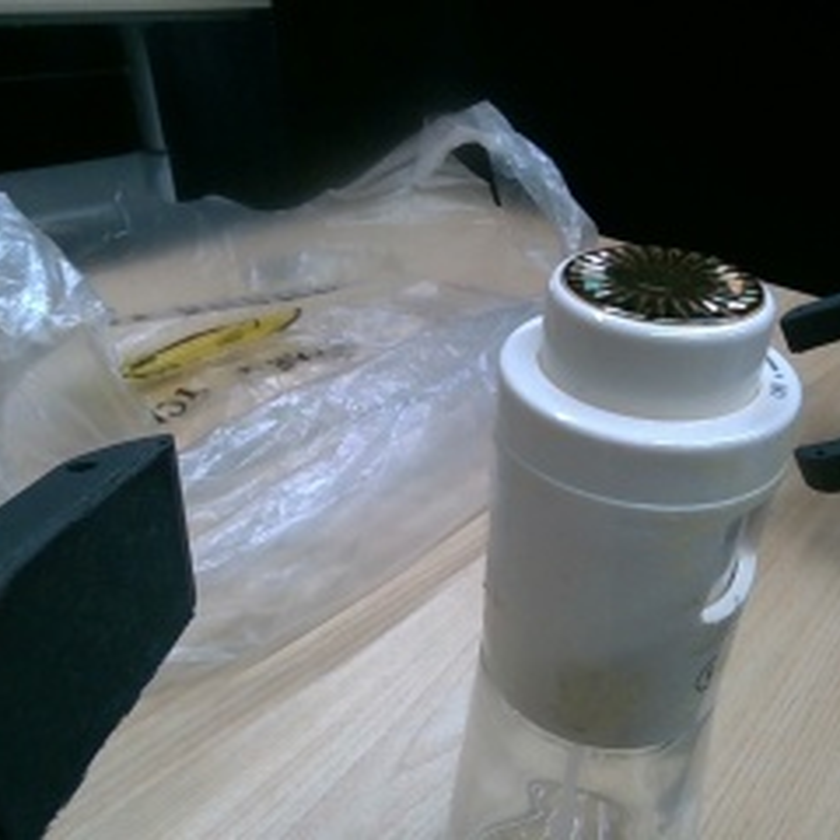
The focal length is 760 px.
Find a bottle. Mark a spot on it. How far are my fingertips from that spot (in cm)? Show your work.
Where the fingertips would meet: pixel (548, 464), depth ≈ 11.2 cm
Bottle: pixel (638, 526), depth ≈ 10.5 cm
Forward = object depth - fingertip depth = 10.5 - 11.2 = -0.7 cm
Right of the fingertips ≈ 1.2 cm
Down from the fingertips ≈ 0.8 cm
Total distance = sqrt(forward^2 + right^2 + down^2) = sqrt((-0.7)^2 + 1.2^2 + 0.8^2) = 1.6 cm
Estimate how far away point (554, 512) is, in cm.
10.9
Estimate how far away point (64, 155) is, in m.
1.931
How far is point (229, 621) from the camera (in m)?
0.260
